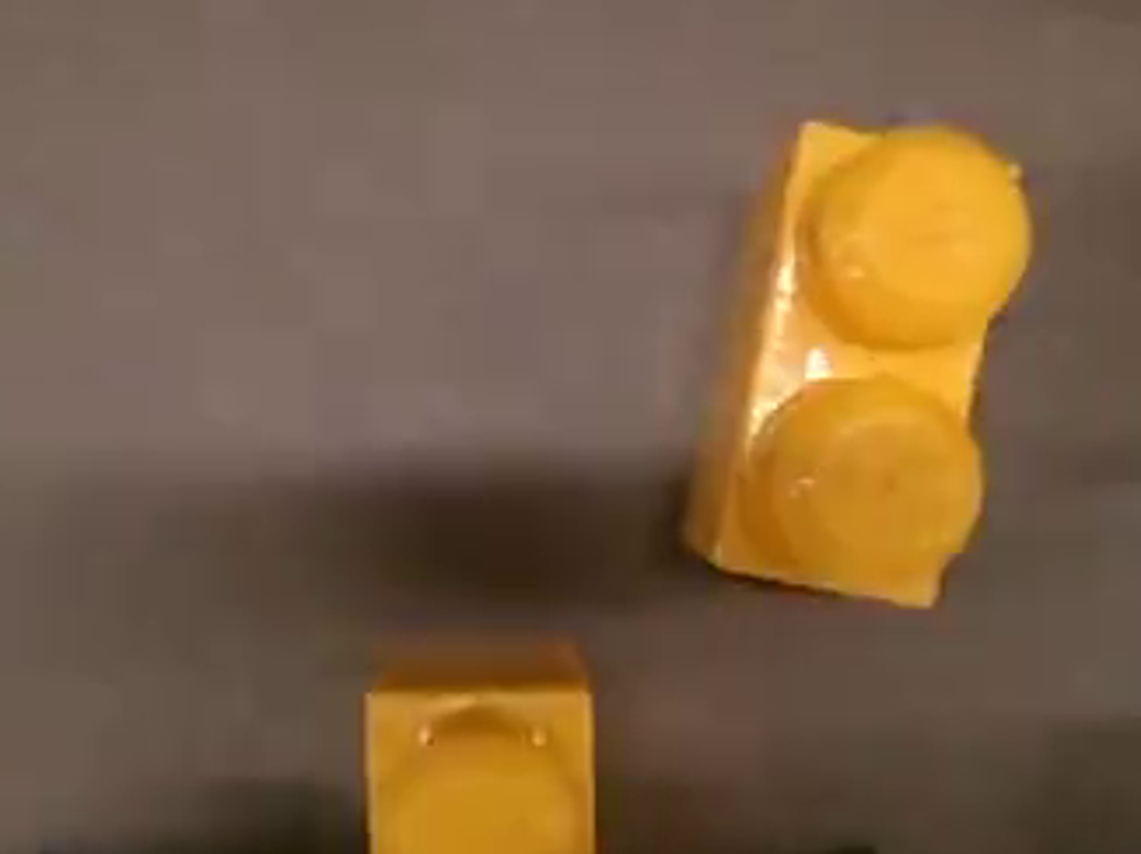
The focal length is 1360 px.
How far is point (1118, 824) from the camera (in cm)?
22.3
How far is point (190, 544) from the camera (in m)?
0.217
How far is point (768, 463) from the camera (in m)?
0.174
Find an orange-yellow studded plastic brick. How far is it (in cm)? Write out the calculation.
Position in the image: (838, 474)
Opposite edges: (819, 586), (906, 132)
Apparent size = √((906 − 819)² + (586 − 132)²) = 462 px
Real size ≈ 5.7 cm
Depth = focal length × real size ÷ apparent size = 1360 × 5.7 ÷ 462 = 16.8 cm
